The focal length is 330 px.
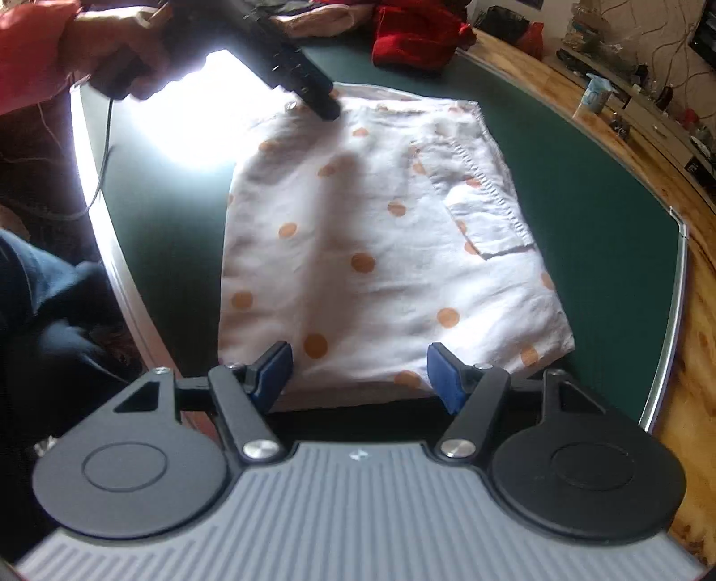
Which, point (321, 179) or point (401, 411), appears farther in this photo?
point (321, 179)

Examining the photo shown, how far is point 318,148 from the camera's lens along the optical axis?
0.267 m

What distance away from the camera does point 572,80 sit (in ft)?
4.424

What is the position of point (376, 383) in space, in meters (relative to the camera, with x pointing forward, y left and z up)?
(0.176, -0.010, -0.058)

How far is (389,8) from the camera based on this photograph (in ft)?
1.377

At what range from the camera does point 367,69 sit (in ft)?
1.334

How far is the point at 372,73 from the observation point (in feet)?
1.311

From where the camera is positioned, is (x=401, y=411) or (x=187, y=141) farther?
(x=187, y=141)

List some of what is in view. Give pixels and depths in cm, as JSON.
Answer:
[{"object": "folded white garment", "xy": [381, 241], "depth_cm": 22.8}, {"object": "green desk", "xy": [581, 214], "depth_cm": 30.7}]

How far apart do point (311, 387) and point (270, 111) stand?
0.829 ft

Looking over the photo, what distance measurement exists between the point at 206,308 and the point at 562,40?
2.183 metres

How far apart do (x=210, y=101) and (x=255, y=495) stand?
16.38 inches

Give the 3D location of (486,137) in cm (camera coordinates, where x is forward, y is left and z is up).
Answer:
(30.9, -13.2, 14.6)

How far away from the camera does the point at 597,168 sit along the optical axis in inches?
14.43

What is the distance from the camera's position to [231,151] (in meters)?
0.290

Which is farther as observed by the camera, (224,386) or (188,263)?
(188,263)

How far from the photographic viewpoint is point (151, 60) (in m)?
0.191
